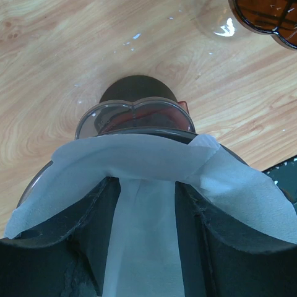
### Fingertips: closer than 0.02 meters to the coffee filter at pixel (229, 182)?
no

